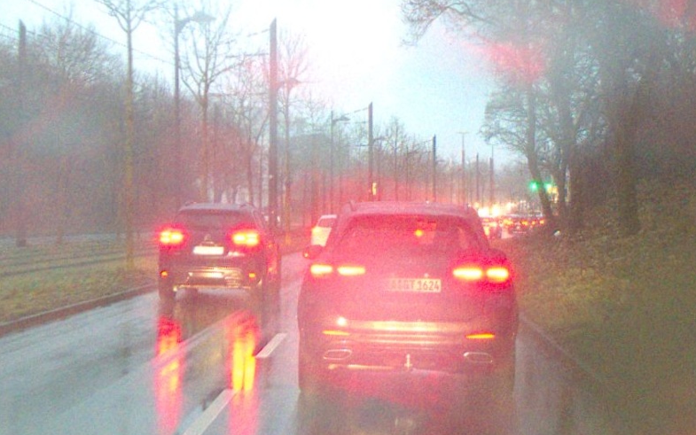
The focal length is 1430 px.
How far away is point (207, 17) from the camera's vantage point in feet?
135

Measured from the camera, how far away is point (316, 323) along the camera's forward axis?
11181 mm

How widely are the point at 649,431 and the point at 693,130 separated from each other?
23.3 meters

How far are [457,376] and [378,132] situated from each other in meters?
1.92

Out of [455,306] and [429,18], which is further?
[429,18]

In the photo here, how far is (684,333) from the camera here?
14.1m

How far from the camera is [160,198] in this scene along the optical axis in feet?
78.7

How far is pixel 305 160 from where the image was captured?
11253 millimetres

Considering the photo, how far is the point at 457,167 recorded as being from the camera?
36.6ft

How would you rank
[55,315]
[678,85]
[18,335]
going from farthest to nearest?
[678,85], [55,315], [18,335]

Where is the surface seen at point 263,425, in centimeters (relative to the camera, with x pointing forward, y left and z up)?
(1102, 65, -152)

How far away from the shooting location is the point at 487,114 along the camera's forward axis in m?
11.1

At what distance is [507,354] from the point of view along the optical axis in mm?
11148

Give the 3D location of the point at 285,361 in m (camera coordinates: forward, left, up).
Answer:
(11.10, 0.48, -1.06)

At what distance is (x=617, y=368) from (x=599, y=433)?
2.37m

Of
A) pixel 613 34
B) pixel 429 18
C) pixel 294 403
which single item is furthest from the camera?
pixel 429 18

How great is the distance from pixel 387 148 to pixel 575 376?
7.35ft

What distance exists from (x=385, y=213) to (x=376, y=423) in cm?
156

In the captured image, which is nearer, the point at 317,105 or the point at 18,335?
the point at 317,105

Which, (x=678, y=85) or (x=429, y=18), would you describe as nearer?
(x=678, y=85)

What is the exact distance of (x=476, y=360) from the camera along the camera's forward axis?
11.1 meters

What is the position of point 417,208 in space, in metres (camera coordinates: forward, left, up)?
(11.19, -0.54, 0.06)

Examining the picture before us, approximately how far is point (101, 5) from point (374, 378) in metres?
21.9
